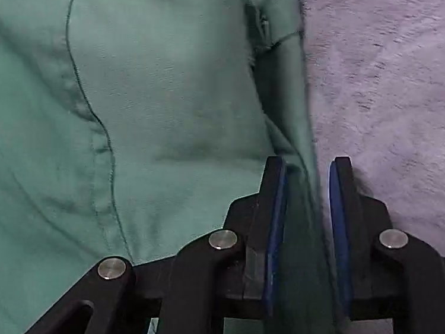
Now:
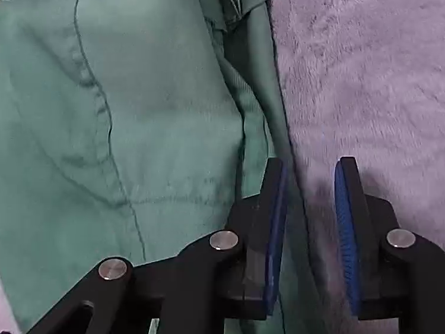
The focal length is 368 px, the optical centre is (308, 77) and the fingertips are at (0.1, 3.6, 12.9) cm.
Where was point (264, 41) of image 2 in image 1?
[296, 82]
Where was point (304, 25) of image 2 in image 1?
[347, 68]
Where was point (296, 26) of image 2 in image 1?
[337, 67]
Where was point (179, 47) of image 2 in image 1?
[195, 79]
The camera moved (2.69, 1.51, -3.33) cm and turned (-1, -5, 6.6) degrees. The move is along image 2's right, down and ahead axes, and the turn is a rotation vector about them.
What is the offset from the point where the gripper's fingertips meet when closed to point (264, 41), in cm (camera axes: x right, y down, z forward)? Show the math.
Match in image 1: (296, 82)
Lens distortion: small
Corrected for the turn = (296, 82) rotated by (1, 5, -6.6) degrees = (328, 75)
Shift in x = 328 - 264 = 64 px
Pixels from centre = 328 - 308 = 20 px
Depth = (focal length × move right - pixels from centre × move ahead) / shift = (368 × 2.69 - 20 × (-3.33)) / 64 = (989.92 - (-66.6)) / 64 = 1056.52 / 64 = 16.5 cm
Right of the camera = (x - centre x) × depth / focal length = (264 - 308) × 16.5 / 368 = -2.0 cm
Down from the camera = (y - centre y) × depth / focal length = (41 - 77) × 16.5 / 368 = -1.6 cm
Offset = (right, down, depth) - fingertips = (-2.0, -1.6, 16.5) - (0.1, 3.6, 12.9) = (-2.1, -5.2, 3.6) cm
Is that point where the fingertips would close? no
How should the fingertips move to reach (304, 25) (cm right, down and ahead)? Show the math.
Match in image 1: (347, 68)
Lens distortion: small
Corrected for the turn = (347, 68) rotated by (1, 5, -6.6) degrees = (378, 55)
Shift in x = 378 - 304 = 74 px
Pixels from centre = 378 - 308 = 70 px
Depth = (focal length × move right - pixels from centre × move ahead) / shift = (368 × 2.69 - 70 × (-3.33)) / 74 = (989.92 - (-233.1)) / 74 = 1223.02 / 74 = 16.5 cm
Right of the camera = (x - centre x) × depth / focal length = (304 - 308) × 16.5 / 368 = -0.2 cm
Down from the camera = (y - centre y) × depth / focal length = (25 - 77) × 16.5 / 368 = -2.3 cm
Offset = (right, down, depth) - fingertips = (-0.2, -2.3, 16.5) - (0.1, 3.6, 12.9) = (-0.3, -5.9, 3.6) cm
Is that point where the fingertips would close? no
